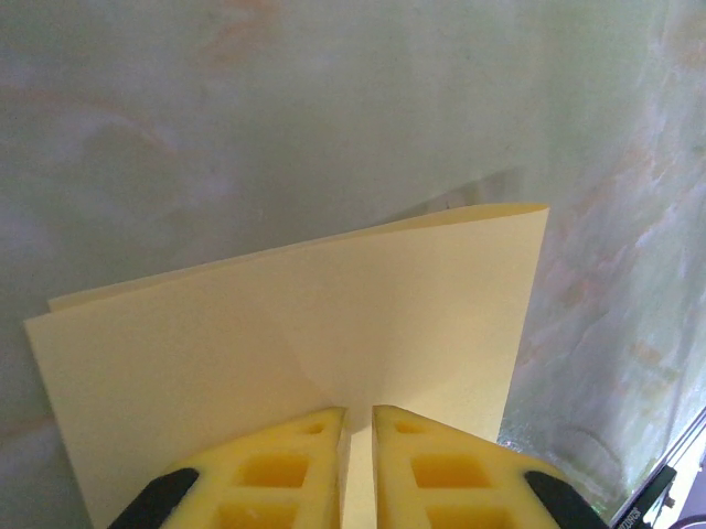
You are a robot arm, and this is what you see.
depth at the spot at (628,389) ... 23 cm
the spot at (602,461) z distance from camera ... 25 cm
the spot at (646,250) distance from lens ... 18 cm
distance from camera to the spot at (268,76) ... 6 cm
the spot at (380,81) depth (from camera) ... 7 cm
